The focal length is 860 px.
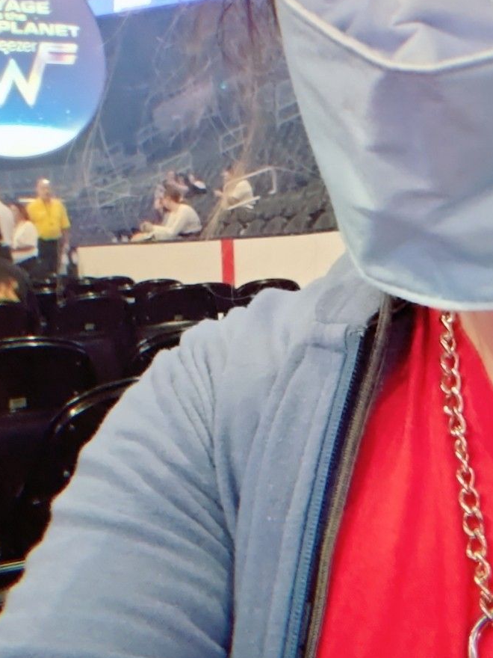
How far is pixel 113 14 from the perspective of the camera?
14.0 meters

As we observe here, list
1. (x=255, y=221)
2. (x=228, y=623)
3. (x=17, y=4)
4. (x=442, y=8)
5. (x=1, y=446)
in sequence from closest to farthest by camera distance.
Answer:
1. (x=442, y=8)
2. (x=228, y=623)
3. (x=1, y=446)
4. (x=255, y=221)
5. (x=17, y=4)

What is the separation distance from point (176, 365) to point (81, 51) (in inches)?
445

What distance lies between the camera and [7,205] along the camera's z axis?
11100mm

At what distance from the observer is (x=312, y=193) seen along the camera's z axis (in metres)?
8.25

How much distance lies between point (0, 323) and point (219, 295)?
2.04 metres

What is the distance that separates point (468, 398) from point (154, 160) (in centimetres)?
1277

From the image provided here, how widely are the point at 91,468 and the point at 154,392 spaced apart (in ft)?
0.30

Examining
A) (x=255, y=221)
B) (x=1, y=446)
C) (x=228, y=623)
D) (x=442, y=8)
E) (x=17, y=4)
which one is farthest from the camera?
(x=17, y=4)

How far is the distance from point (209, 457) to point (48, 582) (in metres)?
0.17

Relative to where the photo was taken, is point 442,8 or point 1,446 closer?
point 442,8

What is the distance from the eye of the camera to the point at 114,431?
0.79 meters

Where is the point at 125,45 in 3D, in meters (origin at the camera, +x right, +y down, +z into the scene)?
(-1.99, -4.66, 14.18)

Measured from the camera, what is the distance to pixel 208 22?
1161 millimetres

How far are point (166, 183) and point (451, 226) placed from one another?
10.8 meters

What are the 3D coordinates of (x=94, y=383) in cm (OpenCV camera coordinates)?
(-52, 18, 296)

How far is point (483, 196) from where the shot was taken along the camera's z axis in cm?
63

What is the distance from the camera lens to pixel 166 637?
68 cm

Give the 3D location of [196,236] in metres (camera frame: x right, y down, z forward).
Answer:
(-0.54, -1.01, 9.40)

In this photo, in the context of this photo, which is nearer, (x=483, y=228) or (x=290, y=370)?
(x=483, y=228)

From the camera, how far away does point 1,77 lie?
11.1 m

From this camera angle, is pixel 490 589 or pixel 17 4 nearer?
pixel 490 589

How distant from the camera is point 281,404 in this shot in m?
0.74
